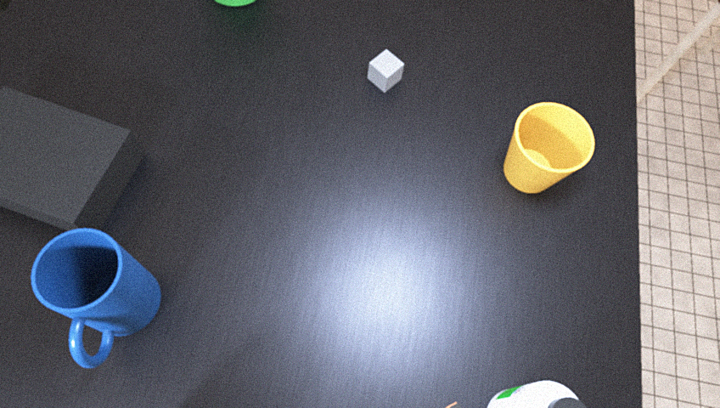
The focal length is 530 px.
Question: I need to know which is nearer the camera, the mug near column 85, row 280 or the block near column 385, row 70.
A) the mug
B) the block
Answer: A

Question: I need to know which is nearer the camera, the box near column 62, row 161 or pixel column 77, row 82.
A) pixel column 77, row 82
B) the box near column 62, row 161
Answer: B

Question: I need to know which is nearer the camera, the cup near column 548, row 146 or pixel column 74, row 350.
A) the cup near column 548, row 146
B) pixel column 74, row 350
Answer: B

